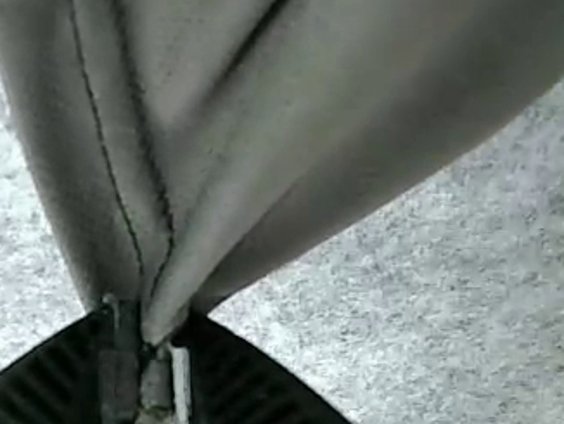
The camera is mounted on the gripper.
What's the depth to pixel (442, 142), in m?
0.150 m
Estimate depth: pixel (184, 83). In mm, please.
131 mm
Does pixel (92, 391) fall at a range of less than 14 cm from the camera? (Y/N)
Y
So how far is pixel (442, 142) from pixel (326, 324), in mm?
55 mm
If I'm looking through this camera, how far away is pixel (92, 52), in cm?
12.2 cm
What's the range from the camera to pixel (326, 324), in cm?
18.4 cm
